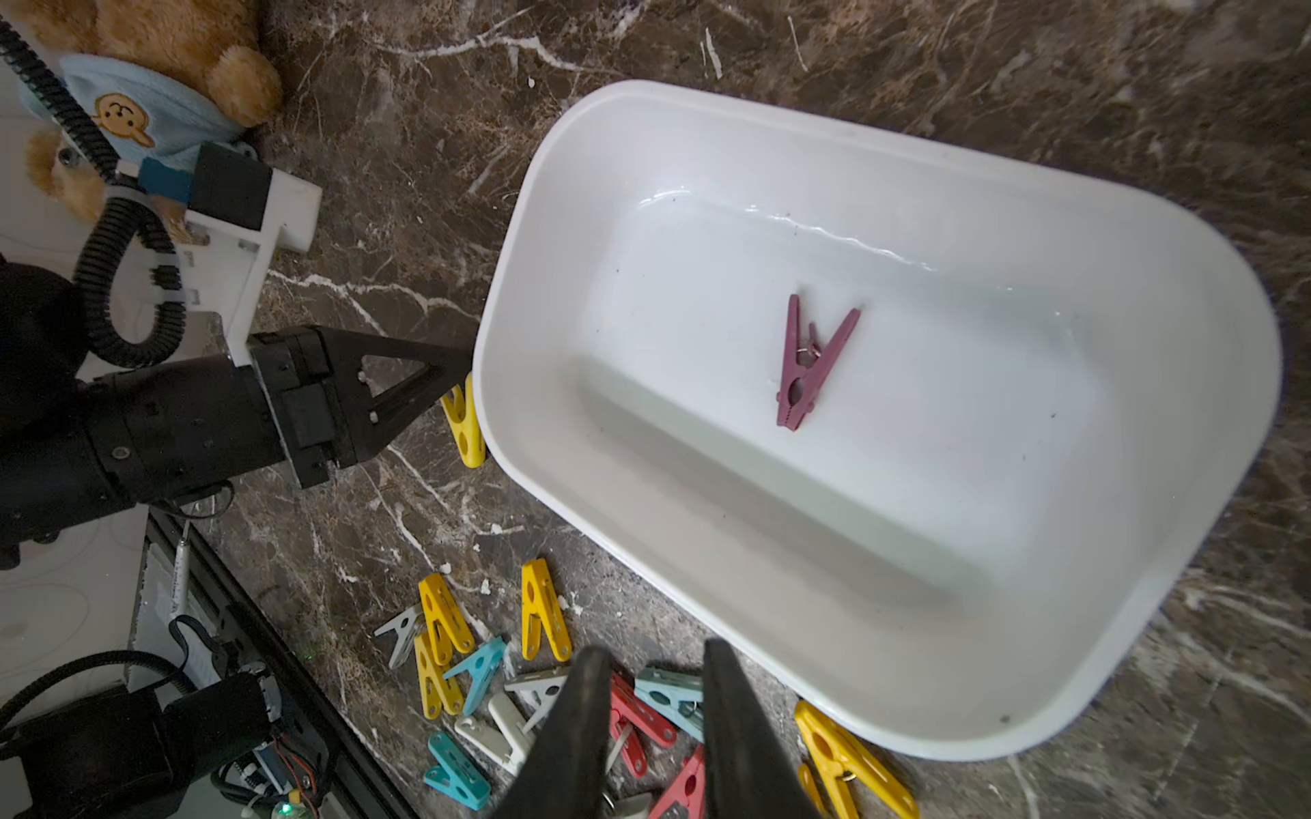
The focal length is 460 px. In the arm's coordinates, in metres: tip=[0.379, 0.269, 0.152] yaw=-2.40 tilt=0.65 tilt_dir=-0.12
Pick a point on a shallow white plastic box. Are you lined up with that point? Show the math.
Shallow white plastic box: pixel (939, 550)
Spot straight below the gripper: (783, 527)
Offset right in the picture ~ 0.063 m
Offset up in the picture ~ -0.002 m
Picture right, in the arm's axes = (cos(yaw), sin(yaw)) = (cos(-2.40), sin(-2.40)) = (-0.737, -0.675)
Picture up, in the arm's axes = (-sin(yaw), cos(yaw)) = (0.675, -0.737)
Move = offset right * picture right + offset up * picture up = 0.063 * (-0.737, -0.675) + (-0.002) * (0.675, -0.737) = (-0.048, -0.041) m
Target = tip + move = (0.379, 0.269) + (-0.048, -0.041) = (0.331, 0.228) m
Distance to move = sqrt((-0.048)**2 + (-0.041)**2) = 0.063 m
Lined up (within 0.02 m)? 0.063 >= 0.02, so no
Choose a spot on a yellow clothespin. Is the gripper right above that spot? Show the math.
Yellow clothespin: pixel (840, 755)
Spot straight below the gripper: (783, 527)
Offset right in the picture ~ 0.025 m
Offset up in the picture ~ -0.088 m
Picture right, in the arm's axes = (cos(yaw), sin(yaw)) = (cos(-2.40), sin(-2.40)) = (-0.737, -0.675)
Picture up, in the arm's axes = (-sin(yaw), cos(yaw)) = (0.675, -0.737)
Move = offset right * picture right + offset up * picture up = 0.025 * (-0.737, -0.675) + (-0.088) * (0.675, -0.737) = (-0.078, 0.048) m
Target = tip + move = (0.379, 0.269) + (-0.078, 0.048) = (0.301, 0.317) m
Distance to move = sqrt((-0.078)**2 + 0.048**2) = 0.092 m
Lined up (within 0.02 m)? 0.092 >= 0.02, so no
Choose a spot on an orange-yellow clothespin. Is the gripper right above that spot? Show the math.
Orange-yellow clothespin: pixel (457, 402)
Spot straight below the gripper: (783, 527)
Offset right in the picture ~ -0.203 m
Offset up in the picture ~ 0.056 m
Picture right, in the arm's axes = (cos(yaw), sin(yaw)) = (cos(-2.40), sin(-2.40)) = (-0.737, -0.675)
Picture up, in the arm's axes = (-sin(yaw), cos(yaw)) = (0.675, -0.737)
Move = offset right * picture right + offset up * picture up = -0.203 * (-0.737, -0.675) + 0.056 * (0.675, -0.737) = (0.187, 0.096) m
Target = tip + move = (0.379, 0.269) + (0.187, 0.096) = (0.566, 0.365) m
Distance to move = sqrt(0.187**2 + 0.096**2) = 0.210 m
Lined up (within 0.02 m)? 0.210 >= 0.02, so no
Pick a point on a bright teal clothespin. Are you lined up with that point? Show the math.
Bright teal clothespin: pixel (480, 663)
Spot straight below the gripper: (783, 527)
Offset right in the picture ~ -0.196 m
Offset up in the picture ~ -0.104 m
Picture right, in the arm's axes = (cos(yaw), sin(yaw)) = (cos(-2.40), sin(-2.40)) = (-0.737, -0.675)
Picture up, in the arm's axes = (-sin(yaw), cos(yaw)) = (0.675, -0.737)
Move = offset right * picture right + offset up * picture up = -0.196 * (-0.737, -0.675) + (-0.104) * (0.675, -0.737) = (0.074, 0.209) m
Target = tip + move = (0.379, 0.269) + (0.074, 0.209) = (0.453, 0.478) m
Distance to move = sqrt(0.074**2 + 0.209**2) = 0.222 m
Lined up (within 0.02 m)? 0.222 >= 0.02, so no
